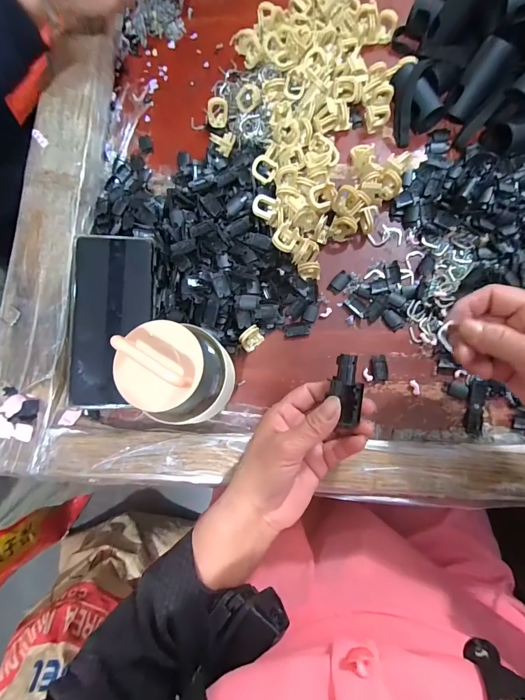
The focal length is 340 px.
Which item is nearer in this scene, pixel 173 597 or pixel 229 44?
pixel 173 597

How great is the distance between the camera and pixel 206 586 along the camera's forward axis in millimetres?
229

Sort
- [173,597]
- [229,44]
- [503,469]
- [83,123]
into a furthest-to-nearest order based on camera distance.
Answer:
[229,44] → [83,123] → [503,469] → [173,597]

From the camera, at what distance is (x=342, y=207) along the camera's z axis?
1.099 feet

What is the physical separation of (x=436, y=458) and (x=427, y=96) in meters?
0.35

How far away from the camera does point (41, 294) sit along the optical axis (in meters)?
0.32

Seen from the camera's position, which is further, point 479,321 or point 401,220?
point 401,220

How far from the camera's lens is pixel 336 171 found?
36.2 centimetres

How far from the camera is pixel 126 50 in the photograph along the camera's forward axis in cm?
40.3

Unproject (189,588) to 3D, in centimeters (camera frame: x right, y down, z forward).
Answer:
(-4.8, 15.8, 22.4)

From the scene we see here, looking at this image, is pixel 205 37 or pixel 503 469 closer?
pixel 503 469

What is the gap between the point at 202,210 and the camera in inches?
12.79

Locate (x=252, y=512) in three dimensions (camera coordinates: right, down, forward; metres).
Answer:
(-0.007, 0.113, 0.235)

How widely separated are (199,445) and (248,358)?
9.1 cm

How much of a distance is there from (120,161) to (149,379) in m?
0.28

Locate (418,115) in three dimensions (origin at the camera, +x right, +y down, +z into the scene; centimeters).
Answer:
(15.7, -23.6, 34.0)

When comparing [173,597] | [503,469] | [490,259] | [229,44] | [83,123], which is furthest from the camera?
[229,44]

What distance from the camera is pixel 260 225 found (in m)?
0.33

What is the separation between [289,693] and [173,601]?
0.295ft

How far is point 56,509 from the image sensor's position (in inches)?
35.64

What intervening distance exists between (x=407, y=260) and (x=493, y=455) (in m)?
0.19

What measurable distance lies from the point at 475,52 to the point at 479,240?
177 millimetres

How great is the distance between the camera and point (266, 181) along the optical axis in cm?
33.9
